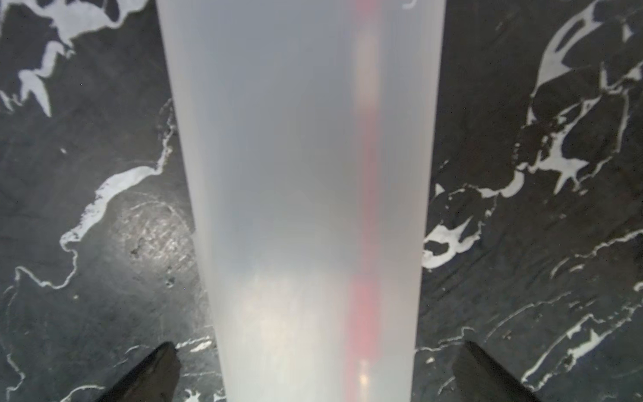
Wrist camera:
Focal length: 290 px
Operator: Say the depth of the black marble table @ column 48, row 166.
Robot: 98 mm
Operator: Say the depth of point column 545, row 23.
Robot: 91 mm
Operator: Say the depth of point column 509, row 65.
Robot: 94 mm
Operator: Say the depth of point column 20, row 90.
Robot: 90 mm
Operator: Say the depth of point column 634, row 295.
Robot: 127 mm
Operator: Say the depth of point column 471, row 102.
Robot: 97 mm
